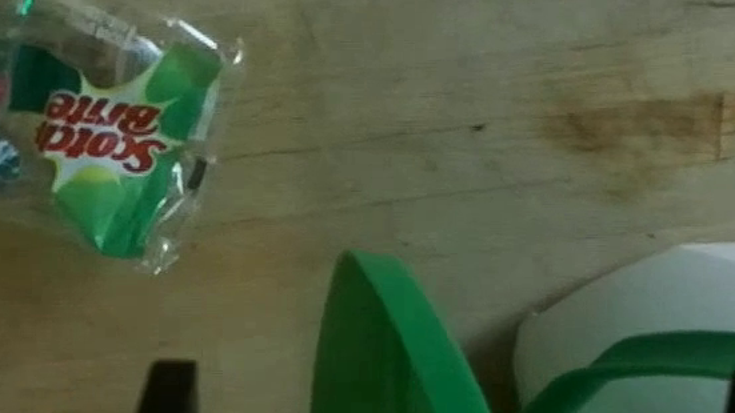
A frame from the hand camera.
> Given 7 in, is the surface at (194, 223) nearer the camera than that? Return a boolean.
false
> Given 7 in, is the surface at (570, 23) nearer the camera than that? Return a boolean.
false
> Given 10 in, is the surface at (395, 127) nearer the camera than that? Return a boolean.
false
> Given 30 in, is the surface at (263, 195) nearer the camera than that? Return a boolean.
true
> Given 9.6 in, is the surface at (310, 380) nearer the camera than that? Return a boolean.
false
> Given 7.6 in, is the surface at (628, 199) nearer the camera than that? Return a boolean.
false
